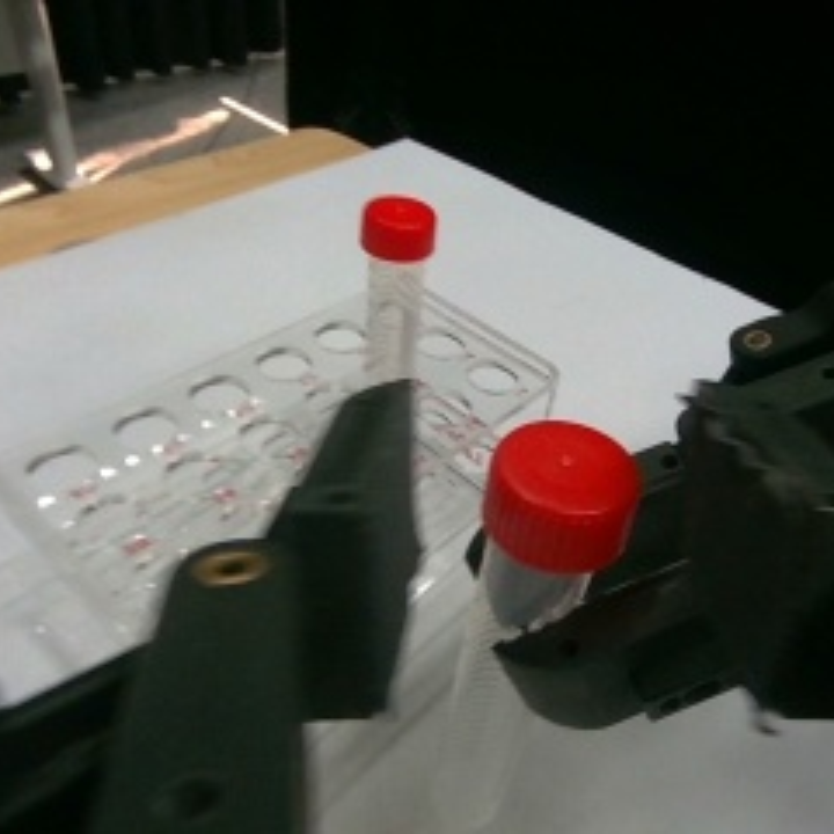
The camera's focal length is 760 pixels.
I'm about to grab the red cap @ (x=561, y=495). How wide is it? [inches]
Around 0.8 inches across.
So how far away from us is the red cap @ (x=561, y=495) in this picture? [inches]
Estimated at 3.9 inches.
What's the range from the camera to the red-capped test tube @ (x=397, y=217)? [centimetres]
Roughly 20.7 centimetres from the viewpoint.
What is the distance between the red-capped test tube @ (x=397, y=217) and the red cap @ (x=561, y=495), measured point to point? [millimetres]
Estimated: 130 millimetres.
